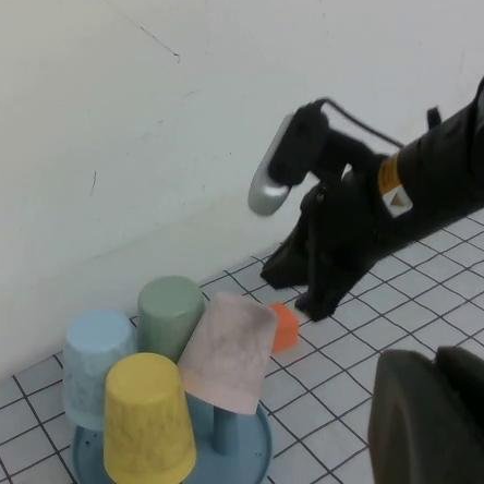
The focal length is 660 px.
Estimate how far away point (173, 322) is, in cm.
58.7
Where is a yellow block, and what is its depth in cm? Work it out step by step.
Pixel: (149, 437)
Edges: (105, 418), (190, 418)
Size in pixels = 190 - 105 = 85 px
Physical size ≈ 6.8 cm
Distance = focal length × physical size / size in pixels = 660 × 6.8 / 85 = 52.8 cm
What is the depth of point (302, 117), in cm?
47.6
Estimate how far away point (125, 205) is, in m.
0.740
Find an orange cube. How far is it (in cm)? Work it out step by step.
Pixel: (287, 328)
Edges: (284, 304), (286, 347)
Size in pixels = √((286 - 284)² + (347 - 304)²) = 43 px
Physical size ≈ 5.1 cm
Distance = focal length × physical size / size in pixels = 660 × 5.1 / 43 = 78.3 cm
